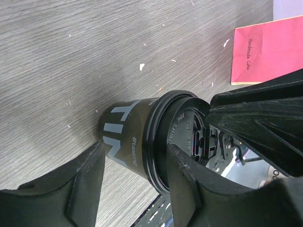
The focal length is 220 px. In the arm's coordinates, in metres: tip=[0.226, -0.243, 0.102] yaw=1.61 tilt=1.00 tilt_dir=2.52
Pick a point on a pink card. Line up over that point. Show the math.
Pink card: pixel (275, 45)
Where the gripper would land: (72, 128)
Error right in the picture ≈ 0.352 m
Error up in the picture ≈ 0.118 m
Picture right, in the arm's axes = (cos(yaw), sin(yaw)) = (cos(1.61), sin(1.61)) = (-0.039, 0.999)
Picture up, in the arm's axes = (-sin(yaw), cos(yaw)) = (-0.999, -0.039)
Move = error right × picture right + error up × picture up = 0.352 × (-0.039, 0.999) + 0.118 × (-0.999, -0.039) = (-0.132, 0.347) m
New position = tip + move = (0.226, -0.243) + (-0.132, 0.347) = (0.094, 0.104) m
Distance to move = √((-0.132)² + 0.347²) = 0.371 m
Lined up already (within 0.02 m)? 0.371 ≥ 0.02, so no
